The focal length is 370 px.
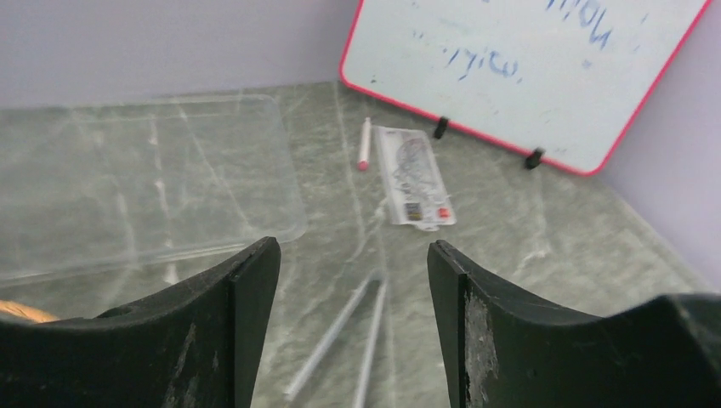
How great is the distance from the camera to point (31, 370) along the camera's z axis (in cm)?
4.6

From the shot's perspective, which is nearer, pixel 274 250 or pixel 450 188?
pixel 274 250

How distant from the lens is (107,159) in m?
0.423

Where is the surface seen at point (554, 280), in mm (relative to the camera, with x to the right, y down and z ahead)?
(222, 92, 435)

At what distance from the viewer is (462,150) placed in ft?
1.830

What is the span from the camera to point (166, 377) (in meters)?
0.069

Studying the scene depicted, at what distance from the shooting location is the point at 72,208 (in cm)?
37.6

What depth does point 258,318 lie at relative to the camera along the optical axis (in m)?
0.126

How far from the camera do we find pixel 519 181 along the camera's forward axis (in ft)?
1.759

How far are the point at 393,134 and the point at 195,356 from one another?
1.601ft

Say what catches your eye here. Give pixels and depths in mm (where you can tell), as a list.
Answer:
- small printed packet (413, 178): 494 mm
- red-framed whiteboard (511, 59): 503 mm
- clear plastic tray (288, 196)
- pen (364, 144): 513 mm

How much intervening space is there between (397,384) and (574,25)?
0.490 m

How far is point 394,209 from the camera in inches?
17.94

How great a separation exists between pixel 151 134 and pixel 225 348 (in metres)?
0.449

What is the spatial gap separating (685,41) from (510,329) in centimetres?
61.8

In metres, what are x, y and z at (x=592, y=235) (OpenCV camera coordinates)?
(0.304, 0.045, 0.494)

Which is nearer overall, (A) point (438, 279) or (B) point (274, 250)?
(A) point (438, 279)
